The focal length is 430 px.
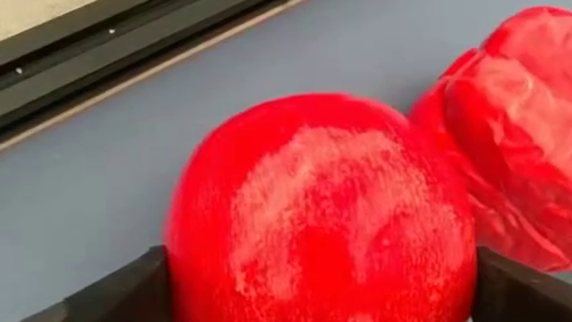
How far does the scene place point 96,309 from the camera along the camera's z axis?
0.230 feet

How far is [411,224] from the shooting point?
0.291ft

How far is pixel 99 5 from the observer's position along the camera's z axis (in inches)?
5.07

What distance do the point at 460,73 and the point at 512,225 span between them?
0.175 feet

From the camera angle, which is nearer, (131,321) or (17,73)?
(131,321)

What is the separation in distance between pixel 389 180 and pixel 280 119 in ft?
0.087

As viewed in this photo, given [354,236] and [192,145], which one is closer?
[354,236]

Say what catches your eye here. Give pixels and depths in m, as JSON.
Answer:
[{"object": "crinkled red fruit", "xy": [570, 132], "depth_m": 0.122}, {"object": "round red apple", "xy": [319, 248], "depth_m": 0.085}]

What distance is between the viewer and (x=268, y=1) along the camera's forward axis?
16.2 centimetres

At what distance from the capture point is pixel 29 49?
120mm

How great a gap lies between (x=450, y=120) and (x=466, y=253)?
60mm

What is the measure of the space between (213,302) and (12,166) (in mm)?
88

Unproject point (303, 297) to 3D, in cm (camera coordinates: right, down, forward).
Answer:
(0.4, 2.7, 8.3)

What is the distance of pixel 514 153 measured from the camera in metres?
0.128

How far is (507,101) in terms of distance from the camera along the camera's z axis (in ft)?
0.414

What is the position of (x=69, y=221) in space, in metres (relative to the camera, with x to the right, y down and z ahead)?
(-0.068, 0.019, 0.133)

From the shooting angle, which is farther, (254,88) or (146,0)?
(254,88)

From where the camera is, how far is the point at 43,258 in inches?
5.08
